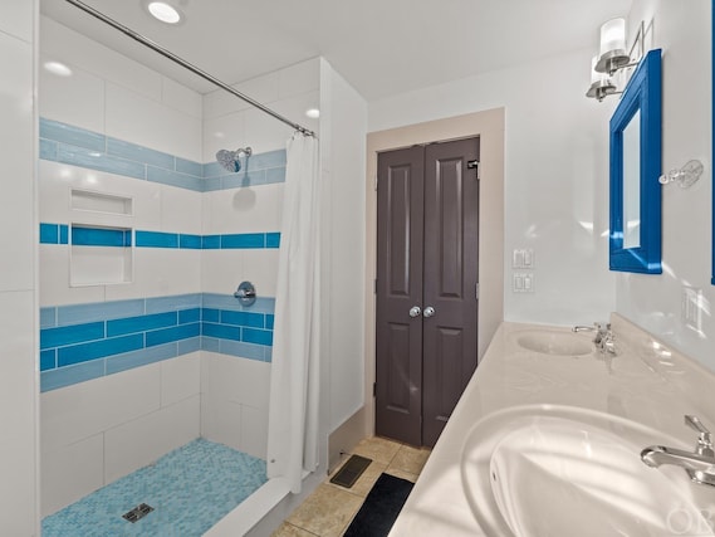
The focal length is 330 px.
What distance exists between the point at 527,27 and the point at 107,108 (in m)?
2.21

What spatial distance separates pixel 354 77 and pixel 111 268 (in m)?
1.81

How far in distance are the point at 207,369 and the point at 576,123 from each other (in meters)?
2.72

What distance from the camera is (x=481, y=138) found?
1933 millimetres

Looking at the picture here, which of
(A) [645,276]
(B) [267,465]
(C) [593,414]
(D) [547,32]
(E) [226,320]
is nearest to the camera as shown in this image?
(C) [593,414]

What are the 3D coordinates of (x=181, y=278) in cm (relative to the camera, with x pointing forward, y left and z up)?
(224, 116, -7)

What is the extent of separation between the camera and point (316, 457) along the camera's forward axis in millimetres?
1843

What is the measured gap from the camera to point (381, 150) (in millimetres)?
2249

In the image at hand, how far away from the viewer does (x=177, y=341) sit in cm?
221

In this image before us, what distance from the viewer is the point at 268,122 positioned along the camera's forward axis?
2.12 meters

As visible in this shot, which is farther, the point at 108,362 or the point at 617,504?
the point at 108,362

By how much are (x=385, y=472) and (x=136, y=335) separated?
166 centimetres

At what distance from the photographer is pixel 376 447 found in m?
2.16

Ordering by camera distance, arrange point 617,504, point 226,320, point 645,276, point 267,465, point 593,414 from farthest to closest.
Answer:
point 226,320, point 267,465, point 645,276, point 593,414, point 617,504

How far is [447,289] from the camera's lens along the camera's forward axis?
2048 millimetres

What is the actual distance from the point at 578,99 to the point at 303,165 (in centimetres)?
150

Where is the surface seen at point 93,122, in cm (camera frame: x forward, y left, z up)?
(178, 137, 76)

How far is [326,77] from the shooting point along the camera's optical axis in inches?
75.1

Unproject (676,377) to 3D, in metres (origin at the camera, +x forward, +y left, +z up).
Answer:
(0.85, -0.86, -0.29)

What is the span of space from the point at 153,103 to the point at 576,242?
8.46ft

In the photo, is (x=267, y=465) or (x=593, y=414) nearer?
(x=593, y=414)

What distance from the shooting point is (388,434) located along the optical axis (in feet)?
7.37
